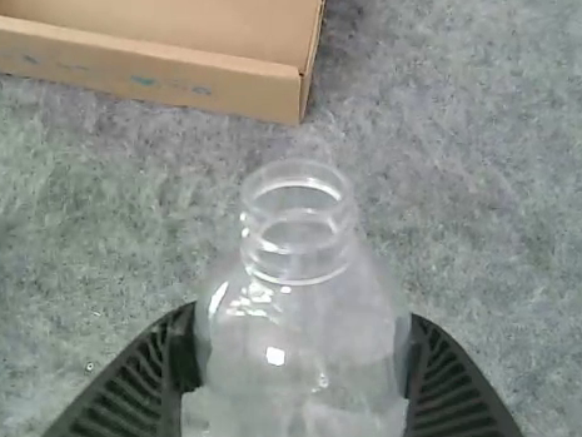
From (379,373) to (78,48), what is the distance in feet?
0.53

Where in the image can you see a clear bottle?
[298,309]

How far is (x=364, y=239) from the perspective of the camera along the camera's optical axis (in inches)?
9.69

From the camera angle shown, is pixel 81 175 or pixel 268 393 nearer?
pixel 268 393

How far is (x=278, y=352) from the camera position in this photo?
0.13 meters

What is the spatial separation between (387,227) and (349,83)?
0.07m

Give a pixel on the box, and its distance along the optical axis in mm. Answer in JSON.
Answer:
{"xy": [140, 24], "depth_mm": 266}

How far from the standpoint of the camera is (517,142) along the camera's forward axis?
0.26 meters

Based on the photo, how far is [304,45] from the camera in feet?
0.86

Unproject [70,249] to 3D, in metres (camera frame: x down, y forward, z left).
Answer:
(0.014, 0.245, 0.095)

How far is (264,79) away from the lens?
0.20 meters

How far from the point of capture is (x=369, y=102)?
0.26m

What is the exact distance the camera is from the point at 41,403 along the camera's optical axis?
235 millimetres

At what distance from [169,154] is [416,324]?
0.16 metres

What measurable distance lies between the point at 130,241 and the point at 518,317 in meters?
0.17

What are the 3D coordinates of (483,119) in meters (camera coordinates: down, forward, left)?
(-0.045, 0.256, -0.088)

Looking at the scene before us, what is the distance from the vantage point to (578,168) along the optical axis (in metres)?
0.26
